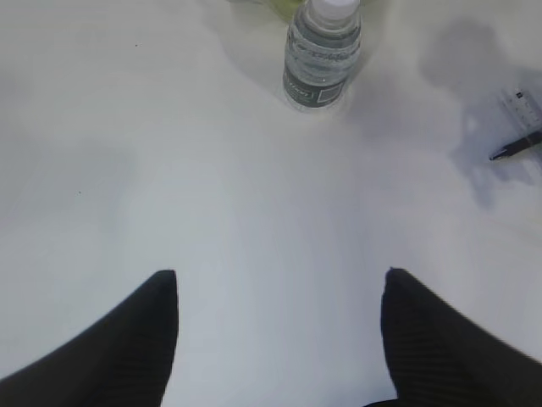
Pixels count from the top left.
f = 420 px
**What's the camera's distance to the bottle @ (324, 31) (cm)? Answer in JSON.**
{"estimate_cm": 29.2}

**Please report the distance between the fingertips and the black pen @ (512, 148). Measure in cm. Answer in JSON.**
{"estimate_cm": 39.0}

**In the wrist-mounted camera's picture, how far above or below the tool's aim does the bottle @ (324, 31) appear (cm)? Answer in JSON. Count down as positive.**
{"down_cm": -7.1}

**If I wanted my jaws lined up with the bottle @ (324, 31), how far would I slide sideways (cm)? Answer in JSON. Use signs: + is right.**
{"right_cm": 3.3}

